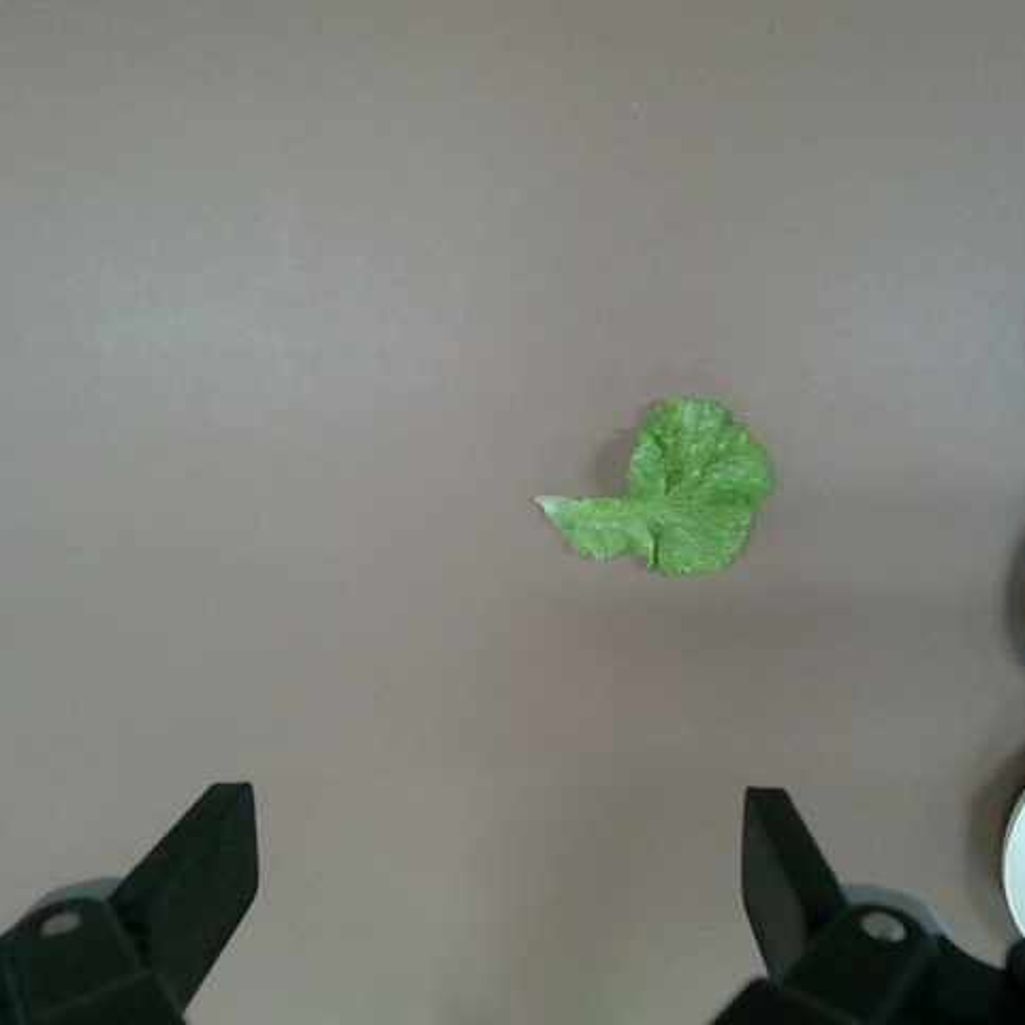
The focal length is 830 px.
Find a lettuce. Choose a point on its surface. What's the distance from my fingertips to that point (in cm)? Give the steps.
Where the fingertips would meet: pixel (499, 834), depth ≈ 16.4 cm
Lettuce: pixel (699, 481), depth ≈ 60.1 cm
Forward = object depth − fingertip depth = 60.1 − 16.4 = 43.7 cm
Right of the fingertips ≈ 11.8 cm
Down from the fingertips ≈ -9.1 cm
Total distance = √(forward² + right² + down²) = √(43.7² + 11.8² + (-9.1)²) = 46.2 cm
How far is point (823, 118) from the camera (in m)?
0.581
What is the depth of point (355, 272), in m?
0.584
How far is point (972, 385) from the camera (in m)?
0.613
